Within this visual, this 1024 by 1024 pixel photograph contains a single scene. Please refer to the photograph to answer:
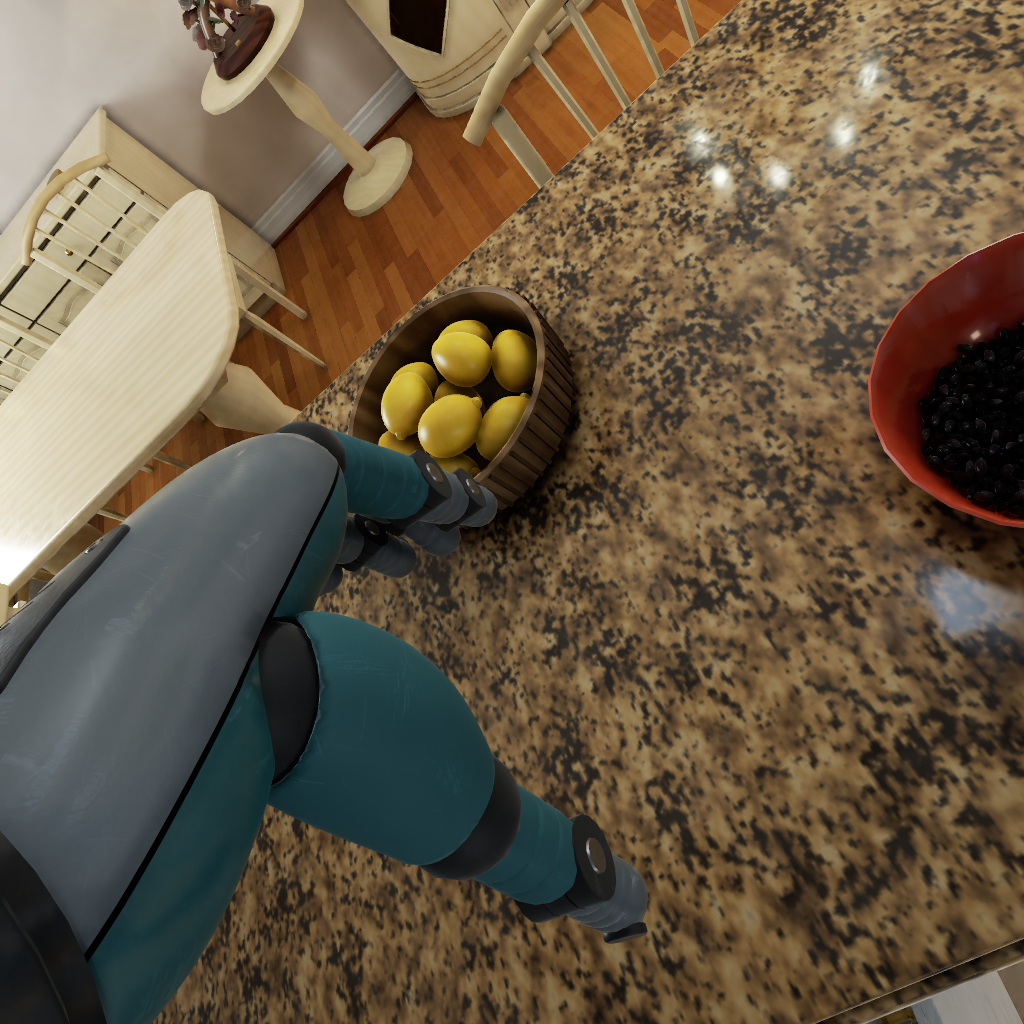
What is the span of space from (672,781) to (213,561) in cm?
53.5

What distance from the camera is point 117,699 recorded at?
74 mm

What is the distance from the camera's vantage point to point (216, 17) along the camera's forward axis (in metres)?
2.67

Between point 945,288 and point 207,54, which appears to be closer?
point 945,288

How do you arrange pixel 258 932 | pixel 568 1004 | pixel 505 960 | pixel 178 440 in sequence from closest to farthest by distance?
pixel 568 1004
pixel 505 960
pixel 258 932
pixel 178 440

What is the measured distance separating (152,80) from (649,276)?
9.678 feet

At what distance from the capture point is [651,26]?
2.36 meters

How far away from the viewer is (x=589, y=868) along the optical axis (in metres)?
0.14

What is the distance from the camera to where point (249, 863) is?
78.7 centimetres

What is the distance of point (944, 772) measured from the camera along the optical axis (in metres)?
0.46

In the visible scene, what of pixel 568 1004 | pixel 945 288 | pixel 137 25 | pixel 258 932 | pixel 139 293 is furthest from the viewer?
pixel 137 25

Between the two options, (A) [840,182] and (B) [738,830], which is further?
(A) [840,182]

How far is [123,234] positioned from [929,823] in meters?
3.19

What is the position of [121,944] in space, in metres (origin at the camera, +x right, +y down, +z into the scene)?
(-0.037, 0.041, 0.064)

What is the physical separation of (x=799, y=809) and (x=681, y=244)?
22.12 inches

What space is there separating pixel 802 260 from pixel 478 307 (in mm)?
356

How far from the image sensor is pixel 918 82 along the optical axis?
2.127 feet

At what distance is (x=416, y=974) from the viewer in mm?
623

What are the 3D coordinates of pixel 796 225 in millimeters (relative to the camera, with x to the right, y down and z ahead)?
(277, -279, 670)

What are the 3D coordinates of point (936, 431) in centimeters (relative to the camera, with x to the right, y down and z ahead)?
(31.1, -5.9, 50.3)

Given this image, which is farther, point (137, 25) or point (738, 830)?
point (137, 25)

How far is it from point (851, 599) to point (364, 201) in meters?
2.98

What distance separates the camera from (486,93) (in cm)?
105.4
